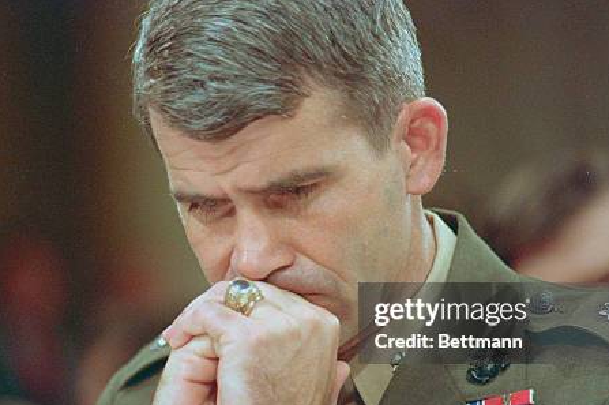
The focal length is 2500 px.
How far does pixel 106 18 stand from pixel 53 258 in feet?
2.03

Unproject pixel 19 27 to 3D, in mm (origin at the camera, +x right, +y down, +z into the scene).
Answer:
(-718, -440, 6296)

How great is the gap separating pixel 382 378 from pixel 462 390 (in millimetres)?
202

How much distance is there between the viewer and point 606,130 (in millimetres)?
6220

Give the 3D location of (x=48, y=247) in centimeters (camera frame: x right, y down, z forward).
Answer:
(-64, 11, 628)

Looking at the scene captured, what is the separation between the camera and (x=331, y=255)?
5.91 meters

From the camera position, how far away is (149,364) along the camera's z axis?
20.5 ft

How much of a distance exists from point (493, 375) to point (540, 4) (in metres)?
0.93

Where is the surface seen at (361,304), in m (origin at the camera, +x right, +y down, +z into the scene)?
(0.14, 0.25, 6.06)

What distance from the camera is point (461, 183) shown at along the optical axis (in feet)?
20.1

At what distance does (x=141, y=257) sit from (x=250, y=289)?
0.54m

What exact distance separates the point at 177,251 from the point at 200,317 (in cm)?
42

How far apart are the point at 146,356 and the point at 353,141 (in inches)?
35.1

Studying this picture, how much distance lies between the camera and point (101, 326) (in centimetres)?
630

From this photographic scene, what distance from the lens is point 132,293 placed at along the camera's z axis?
20.6 feet

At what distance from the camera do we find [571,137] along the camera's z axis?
6.20 m

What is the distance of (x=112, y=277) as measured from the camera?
20.6ft

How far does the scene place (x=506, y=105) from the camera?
6168 millimetres
